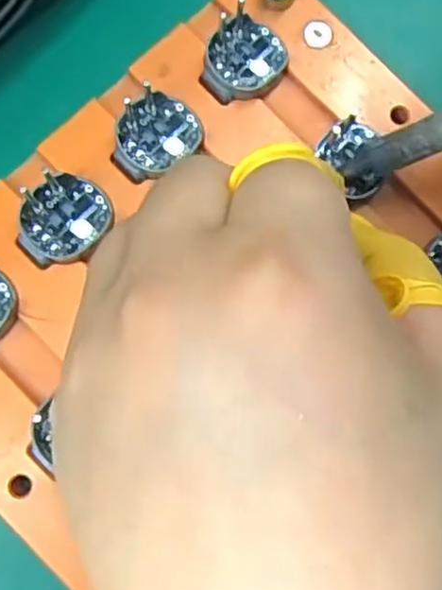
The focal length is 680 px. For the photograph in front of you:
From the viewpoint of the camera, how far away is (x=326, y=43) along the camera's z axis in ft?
0.762

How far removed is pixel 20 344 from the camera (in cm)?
21.9

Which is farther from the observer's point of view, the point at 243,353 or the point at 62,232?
the point at 62,232

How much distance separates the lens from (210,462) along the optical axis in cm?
11.4

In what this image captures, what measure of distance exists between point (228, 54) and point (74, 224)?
0.253 feet

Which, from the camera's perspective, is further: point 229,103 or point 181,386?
point 229,103

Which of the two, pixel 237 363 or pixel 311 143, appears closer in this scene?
pixel 237 363

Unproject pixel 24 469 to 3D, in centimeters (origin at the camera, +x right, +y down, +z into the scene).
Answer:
(-5.9, 5.3, 21.3)

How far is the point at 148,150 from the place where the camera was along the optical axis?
8.83 inches

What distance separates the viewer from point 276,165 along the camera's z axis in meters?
0.144

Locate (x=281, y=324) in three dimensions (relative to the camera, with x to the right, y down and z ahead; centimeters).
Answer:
(1.0, 0.5, 11.4)

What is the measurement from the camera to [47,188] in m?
0.220

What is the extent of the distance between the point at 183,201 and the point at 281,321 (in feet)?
0.128

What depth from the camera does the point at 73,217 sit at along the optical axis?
22.0cm

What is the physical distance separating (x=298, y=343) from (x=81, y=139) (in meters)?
0.140

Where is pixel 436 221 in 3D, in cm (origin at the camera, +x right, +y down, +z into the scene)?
(7.5, -2.5, 22.9)

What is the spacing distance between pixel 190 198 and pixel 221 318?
0.035 meters

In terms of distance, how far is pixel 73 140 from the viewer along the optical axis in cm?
22.6

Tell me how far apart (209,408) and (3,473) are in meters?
0.123

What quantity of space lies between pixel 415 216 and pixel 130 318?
0.459ft

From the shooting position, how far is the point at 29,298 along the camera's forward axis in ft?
0.721
